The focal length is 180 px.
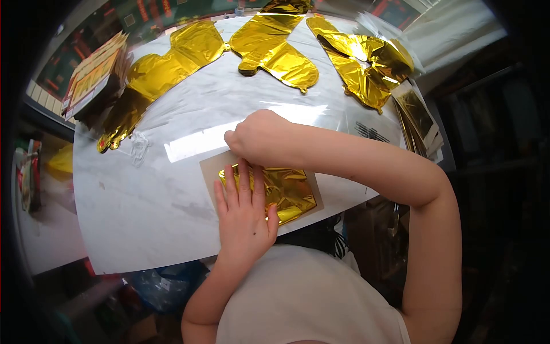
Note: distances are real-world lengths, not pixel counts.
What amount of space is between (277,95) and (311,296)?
1.224ft

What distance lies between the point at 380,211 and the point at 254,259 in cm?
68.1

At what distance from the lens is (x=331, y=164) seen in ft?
0.644

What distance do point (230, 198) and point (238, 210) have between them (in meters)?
0.025

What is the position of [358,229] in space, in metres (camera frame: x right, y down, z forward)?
(0.361, 0.218, 0.749)

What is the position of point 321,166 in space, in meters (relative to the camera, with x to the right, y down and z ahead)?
(0.046, -0.019, 0.199)

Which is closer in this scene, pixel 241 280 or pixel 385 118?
pixel 241 280

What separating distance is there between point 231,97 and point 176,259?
33.8 cm

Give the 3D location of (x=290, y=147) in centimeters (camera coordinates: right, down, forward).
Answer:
(1.2, -4.1, 20.3)

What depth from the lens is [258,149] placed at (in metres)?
0.215

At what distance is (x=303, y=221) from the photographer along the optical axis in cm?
33.0

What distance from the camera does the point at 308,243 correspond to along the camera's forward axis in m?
0.426

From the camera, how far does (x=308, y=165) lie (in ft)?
0.658

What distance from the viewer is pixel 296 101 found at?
1.136ft

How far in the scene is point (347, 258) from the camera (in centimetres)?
51.7

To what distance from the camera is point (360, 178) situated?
19.6 centimetres

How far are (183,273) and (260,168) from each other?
25.06 inches

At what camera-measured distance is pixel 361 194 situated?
36.0cm

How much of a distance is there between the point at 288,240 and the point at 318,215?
5.32 inches
